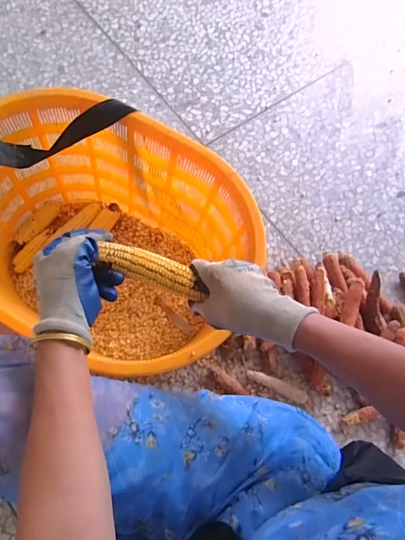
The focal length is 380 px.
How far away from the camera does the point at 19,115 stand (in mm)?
787

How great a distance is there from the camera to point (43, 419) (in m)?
0.298

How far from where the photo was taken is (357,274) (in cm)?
103.1

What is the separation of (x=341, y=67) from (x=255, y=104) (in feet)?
1.128

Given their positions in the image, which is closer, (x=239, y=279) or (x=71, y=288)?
(x=71, y=288)

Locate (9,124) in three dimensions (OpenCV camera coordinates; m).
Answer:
(-0.401, -0.297, 0.776)

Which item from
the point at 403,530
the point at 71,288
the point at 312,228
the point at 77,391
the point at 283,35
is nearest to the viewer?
the point at 403,530

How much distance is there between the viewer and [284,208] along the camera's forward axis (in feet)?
3.681

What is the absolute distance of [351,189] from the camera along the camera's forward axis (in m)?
1.179

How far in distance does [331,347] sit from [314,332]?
0.022 m

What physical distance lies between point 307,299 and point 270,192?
1.195 ft

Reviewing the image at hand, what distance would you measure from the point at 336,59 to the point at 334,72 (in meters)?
0.110

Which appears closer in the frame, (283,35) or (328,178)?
(328,178)

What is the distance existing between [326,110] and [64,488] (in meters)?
1.307

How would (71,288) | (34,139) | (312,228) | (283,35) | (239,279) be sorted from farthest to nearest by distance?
(283,35), (312,228), (34,139), (239,279), (71,288)

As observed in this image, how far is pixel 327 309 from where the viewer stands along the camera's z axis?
36.34 inches

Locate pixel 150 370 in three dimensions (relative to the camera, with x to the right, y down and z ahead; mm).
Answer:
(-83, 162, 579)

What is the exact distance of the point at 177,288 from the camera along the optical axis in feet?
1.430

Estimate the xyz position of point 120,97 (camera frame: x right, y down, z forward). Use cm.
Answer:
(-25.7, -52.3, 119.6)

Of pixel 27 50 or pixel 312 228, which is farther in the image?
pixel 27 50

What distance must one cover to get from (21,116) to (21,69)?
560mm

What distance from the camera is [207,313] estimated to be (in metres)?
0.423

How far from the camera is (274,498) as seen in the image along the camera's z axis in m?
0.368
